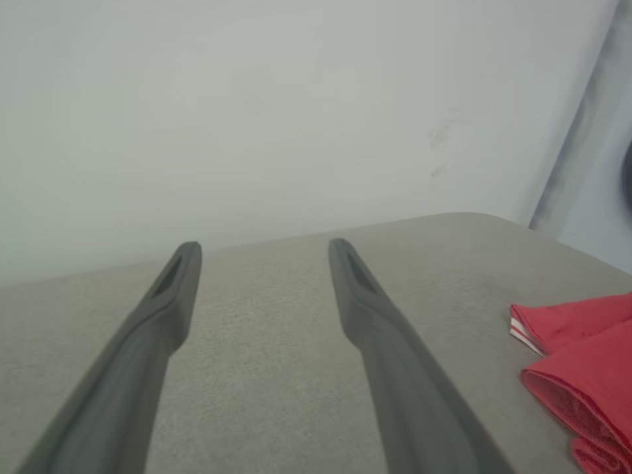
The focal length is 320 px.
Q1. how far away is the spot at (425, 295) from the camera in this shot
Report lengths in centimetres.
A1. 37.0 cm

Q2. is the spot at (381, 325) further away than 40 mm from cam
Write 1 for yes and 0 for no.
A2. 1

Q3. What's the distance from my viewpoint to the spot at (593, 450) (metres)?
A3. 0.232 m

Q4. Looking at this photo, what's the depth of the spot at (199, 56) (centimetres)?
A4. 46.9 cm

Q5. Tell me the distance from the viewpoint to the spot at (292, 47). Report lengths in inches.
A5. 21.0 in

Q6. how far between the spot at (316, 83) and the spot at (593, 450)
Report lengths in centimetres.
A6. 58.2 cm

